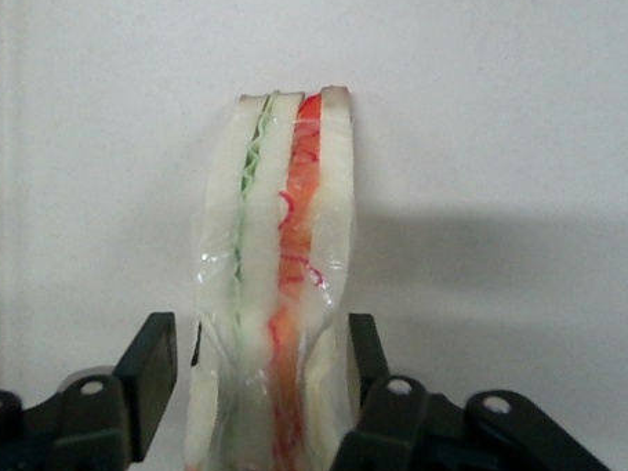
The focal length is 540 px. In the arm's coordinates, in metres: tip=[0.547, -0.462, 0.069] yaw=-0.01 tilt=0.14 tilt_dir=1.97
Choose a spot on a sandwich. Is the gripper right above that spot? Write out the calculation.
Sandwich: pixel (272, 283)
Going straight down, the gripper lands at: (263, 337)
Gap right in the picture: about 0.003 m
Gap up in the picture: about 0.016 m
Picture right, in the arm's axes = (cos(yaw), sin(yaw)) = (cos(-0.01), sin(-0.01)) = (1.000, -0.010)
Picture up, in the arm's axes = (-sin(yaw), cos(yaw)) = (0.010, 1.000)
Move = gap right * picture right + gap up * picture up = 0.003 * (1.000, -0.010) + 0.016 * (0.010, 1.000) = (0.003, 0.016) m
Goal = tip + move = (0.547, -0.462) + (0.003, 0.016) = (0.550, -0.446) m
Distance to move = sqrt(0.003^2 + 0.016^2) = 0.016 m
Lined up (within 0.02 m)? 0.016 < 0.02, so yes
